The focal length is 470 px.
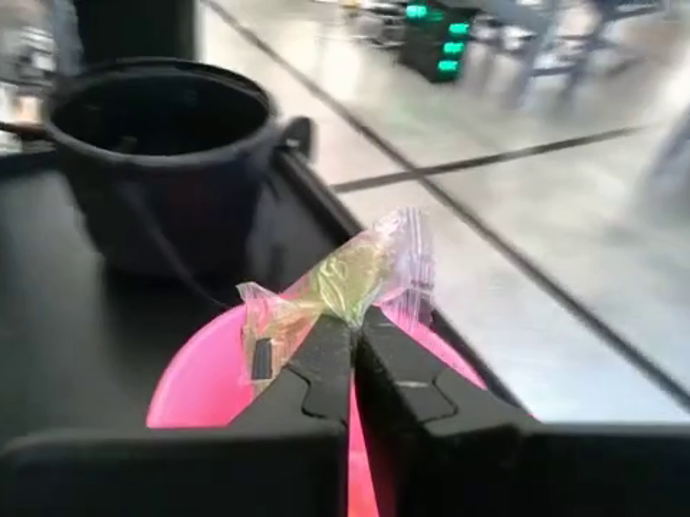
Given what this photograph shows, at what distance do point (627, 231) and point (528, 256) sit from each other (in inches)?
23.61

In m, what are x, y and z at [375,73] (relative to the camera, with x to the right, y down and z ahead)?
(0.208, -1.282, 3.271)

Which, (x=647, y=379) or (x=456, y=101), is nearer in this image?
(x=647, y=379)

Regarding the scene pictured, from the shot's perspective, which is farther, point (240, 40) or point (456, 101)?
point (240, 40)

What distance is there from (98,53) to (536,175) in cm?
220.0

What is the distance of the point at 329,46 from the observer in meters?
3.567

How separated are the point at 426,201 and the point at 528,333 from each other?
756 millimetres

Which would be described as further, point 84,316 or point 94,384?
point 84,316

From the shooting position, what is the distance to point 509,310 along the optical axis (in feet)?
5.523

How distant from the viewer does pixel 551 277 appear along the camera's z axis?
1854mm

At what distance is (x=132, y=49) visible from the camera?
6.908 feet

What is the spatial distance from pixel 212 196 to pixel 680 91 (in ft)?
14.352

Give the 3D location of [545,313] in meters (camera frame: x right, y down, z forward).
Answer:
(0.693, 0.192, 1.701)

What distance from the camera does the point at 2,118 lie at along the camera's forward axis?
477 millimetres

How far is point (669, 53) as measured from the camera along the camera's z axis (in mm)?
4089

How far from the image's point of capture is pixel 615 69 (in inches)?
152.71

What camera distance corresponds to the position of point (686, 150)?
9.359 feet
